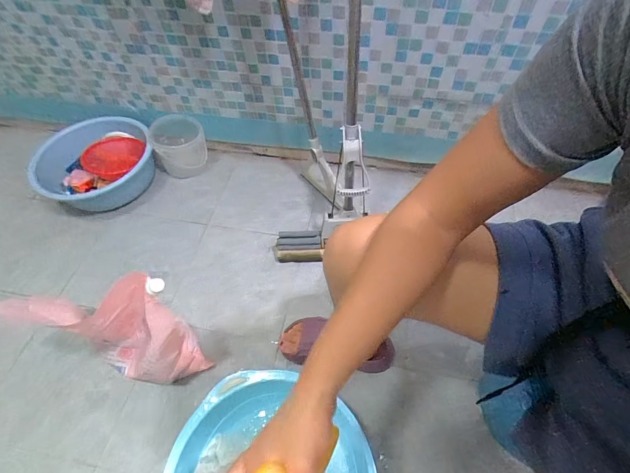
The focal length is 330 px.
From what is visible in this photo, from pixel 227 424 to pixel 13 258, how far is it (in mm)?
834

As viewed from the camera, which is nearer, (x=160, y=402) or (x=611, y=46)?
(x=611, y=46)

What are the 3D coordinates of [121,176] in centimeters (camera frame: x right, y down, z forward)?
(-60.4, -18.9, 104.9)

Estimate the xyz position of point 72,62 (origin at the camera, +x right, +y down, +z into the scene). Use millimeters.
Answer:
(-771, -553, 1061)

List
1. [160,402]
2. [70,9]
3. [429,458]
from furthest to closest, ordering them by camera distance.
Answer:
1. [70,9]
2. [160,402]
3. [429,458]

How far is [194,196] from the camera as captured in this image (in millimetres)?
1102

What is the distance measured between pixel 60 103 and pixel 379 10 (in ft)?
3.864

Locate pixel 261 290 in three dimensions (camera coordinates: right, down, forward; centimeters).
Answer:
(-14.1, 14.3, 88.3)

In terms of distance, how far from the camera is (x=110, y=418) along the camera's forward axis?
736 mm

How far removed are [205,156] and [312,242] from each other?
541 mm

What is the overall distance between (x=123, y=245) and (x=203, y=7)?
679 millimetres

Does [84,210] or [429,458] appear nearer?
[429,458]

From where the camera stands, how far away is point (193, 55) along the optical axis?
0.931m

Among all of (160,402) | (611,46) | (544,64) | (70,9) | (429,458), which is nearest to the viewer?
(611,46)

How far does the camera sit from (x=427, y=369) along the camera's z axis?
755mm

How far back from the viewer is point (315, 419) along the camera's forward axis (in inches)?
10.75

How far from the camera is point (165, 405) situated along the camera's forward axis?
74.4 centimetres

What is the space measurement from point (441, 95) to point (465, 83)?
0.209ft

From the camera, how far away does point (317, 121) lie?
1008 millimetres

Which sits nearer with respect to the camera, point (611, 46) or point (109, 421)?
point (611, 46)

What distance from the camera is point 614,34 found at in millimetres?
183

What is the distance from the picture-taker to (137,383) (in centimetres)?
76.2

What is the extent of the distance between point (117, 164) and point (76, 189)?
0.156 meters
